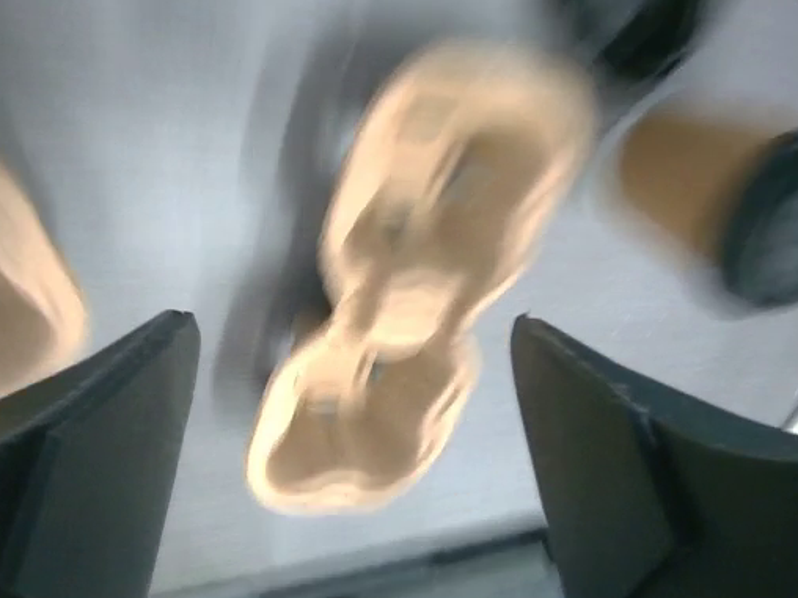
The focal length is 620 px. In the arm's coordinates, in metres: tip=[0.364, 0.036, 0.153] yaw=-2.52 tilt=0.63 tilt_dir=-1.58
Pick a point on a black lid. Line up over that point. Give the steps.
Black lid: pixel (797, 217)
Spot straight below the gripper: (231, 180)
Gap right in the picture ≈ 0.223 m
Gap up in the picture ≈ -0.013 m
Picture right, in the arm's axes = (cos(yaw), sin(yaw)) = (cos(-2.52), sin(-2.52)) = (-0.813, -0.582)
Picture up, in the arm's axes = (-sin(yaw), cos(yaw)) = (0.582, -0.813)
Move = gap right × picture right + gap up × picture up = 0.223 × (-0.813, -0.582) + (-0.013) × (0.582, -0.813) = (-0.189, -0.119) m
Goal = tip + move = (0.364, 0.036) + (-0.189, -0.119) = (0.175, -0.083) m
Length of the move = √((-0.189)² + (-0.119)²) = 0.223 m
Already lined up (within 0.02 m)? 0.223 ≥ 0.02, so no
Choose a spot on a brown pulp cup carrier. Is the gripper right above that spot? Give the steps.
Brown pulp cup carrier: pixel (472, 143)
Spot straight below the gripper: (231, 180)
Gap right in the picture ≈ 0.104 m
Gap up in the picture ≈ 0.013 m
Picture right, in the arm's axes = (cos(yaw), sin(yaw)) = (cos(-2.52), sin(-2.52)) = (-0.813, -0.582)
Picture up, in the arm's axes = (-sin(yaw), cos(yaw)) = (0.582, -0.813)
Move = gap right × picture right + gap up × picture up = 0.104 × (-0.813, -0.582) + 0.013 × (0.582, -0.813) = (-0.077, -0.071) m
Goal = tip + move = (0.364, 0.036) + (-0.077, -0.071) = (0.287, -0.035) m
Length of the move = √((-0.077)² + (-0.071)²) = 0.105 m
Lined up (within 0.02 m)? 0.105 ≥ 0.02, so no
